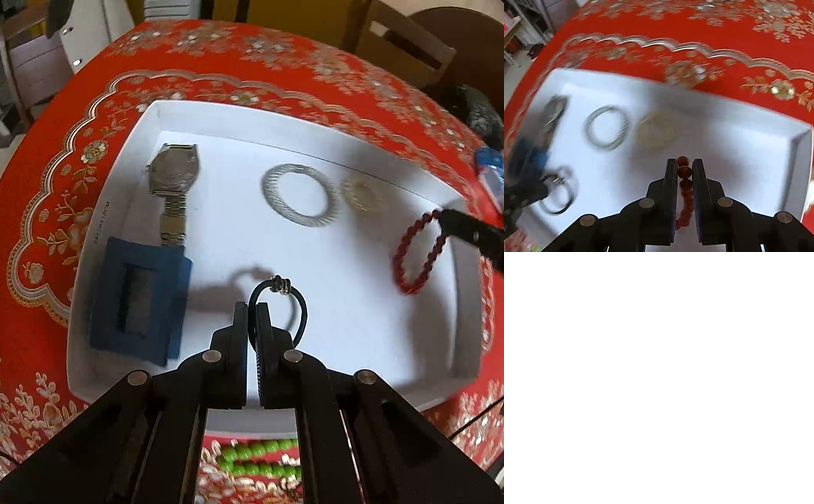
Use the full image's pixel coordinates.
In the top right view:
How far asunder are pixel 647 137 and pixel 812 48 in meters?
0.253

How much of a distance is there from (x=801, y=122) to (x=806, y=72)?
0.101m

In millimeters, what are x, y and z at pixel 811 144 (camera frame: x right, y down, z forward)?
(123, 18, 120)

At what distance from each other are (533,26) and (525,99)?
2.038m

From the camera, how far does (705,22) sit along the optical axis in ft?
0.843

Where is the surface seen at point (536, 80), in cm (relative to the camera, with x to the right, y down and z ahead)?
(-25.0, -8.6, 32.4)

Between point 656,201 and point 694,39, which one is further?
point 694,39

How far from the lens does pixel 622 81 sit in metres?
0.206

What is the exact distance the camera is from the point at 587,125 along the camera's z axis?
229 mm

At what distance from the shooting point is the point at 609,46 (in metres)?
0.291

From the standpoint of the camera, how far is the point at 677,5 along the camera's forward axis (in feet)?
0.974

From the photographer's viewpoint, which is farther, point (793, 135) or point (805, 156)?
point (793, 135)

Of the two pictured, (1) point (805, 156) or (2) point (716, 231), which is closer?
(2) point (716, 231)

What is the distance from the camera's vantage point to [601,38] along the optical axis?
0.311 meters

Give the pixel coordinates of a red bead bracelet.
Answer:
(685, 185)

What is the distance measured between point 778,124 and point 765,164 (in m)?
0.039

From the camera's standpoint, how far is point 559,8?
0.726 meters

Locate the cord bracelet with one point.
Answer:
(561, 196)

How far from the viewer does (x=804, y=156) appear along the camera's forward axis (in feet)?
0.421
